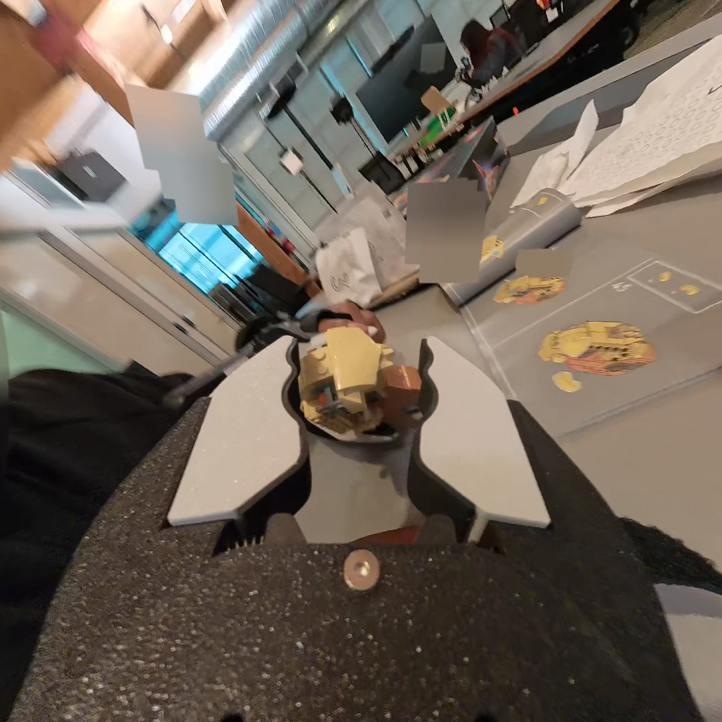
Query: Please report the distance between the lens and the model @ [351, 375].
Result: 13.5 cm from the camera.
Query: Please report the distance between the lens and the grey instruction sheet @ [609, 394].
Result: 16.4 cm from the camera.
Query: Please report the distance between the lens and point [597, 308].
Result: 20.5 cm from the camera.
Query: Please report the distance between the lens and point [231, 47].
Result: 357.2 cm from the camera.
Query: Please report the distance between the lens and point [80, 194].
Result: 332.2 cm from the camera.
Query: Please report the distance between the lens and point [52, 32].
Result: 214.2 cm from the camera.
